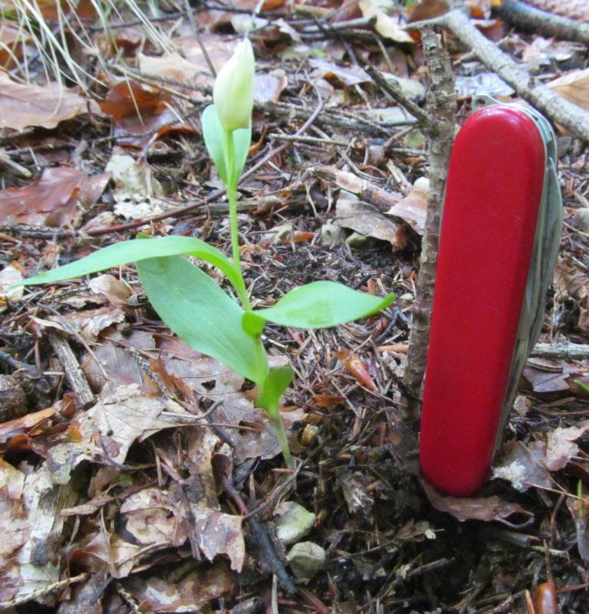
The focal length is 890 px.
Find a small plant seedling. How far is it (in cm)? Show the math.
Location: (198, 290)
Endpoints: (219, 72), (287, 461)
Size in the image = √((287 − 219)² + (461 − 72)²) = 395 px
Physical size ≈ 9.7 cm
Depth = focal length × physical size ÷ size in the image = 890 × 9.7 ÷ 395 = 21.9 cm
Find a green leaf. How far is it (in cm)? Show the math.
Location: (136, 255)
Endpoints: (22, 283), (222, 252)
Size in the image = √((222 − 22)² + (283 − 252)²) = 202 px
Physical size ≈ 4.4 cm
Depth = focal length × physical size ÷ size in the image = 890 × 4.4 ÷ 202 = 19.4 cm
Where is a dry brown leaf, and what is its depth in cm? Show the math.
Location: (112, 430)
Endpoints: (49, 467), (173, 401)
Size in the image = √((173 − 49)² + (467 − 401)²) = 140 px
Physical size ≈ 3.8 cm
Depth = focal length × physical size ÷ size in the image = 890 × 3.8 ÷ 140 = 24.2 cm
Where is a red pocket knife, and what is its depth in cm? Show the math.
Location: (487, 286)
Endpoints: (453, 494), (518, 105)
Size in the image = √((518 − 453)² + (494 − 105)²) = 394 px
Physical size ≈ 8.8 cm
Depth = focal length × physical size ÷ size in the image = 890 × 8.8 ÷ 394 = 19.9 cm
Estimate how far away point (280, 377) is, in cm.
21.9
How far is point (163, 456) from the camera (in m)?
0.237
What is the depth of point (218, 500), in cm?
22.9
